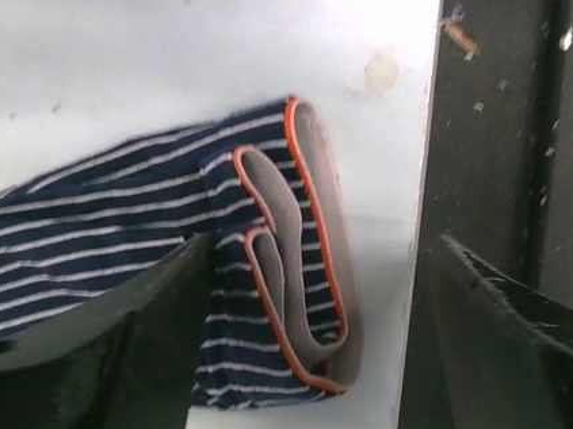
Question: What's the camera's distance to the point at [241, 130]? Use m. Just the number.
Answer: 0.157

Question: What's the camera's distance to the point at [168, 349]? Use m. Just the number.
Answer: 0.117

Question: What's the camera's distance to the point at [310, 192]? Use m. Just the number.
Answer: 0.157

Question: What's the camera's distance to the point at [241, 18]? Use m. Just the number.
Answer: 0.176

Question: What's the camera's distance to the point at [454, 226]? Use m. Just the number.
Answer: 0.170

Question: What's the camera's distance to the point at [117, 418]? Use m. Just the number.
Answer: 0.090

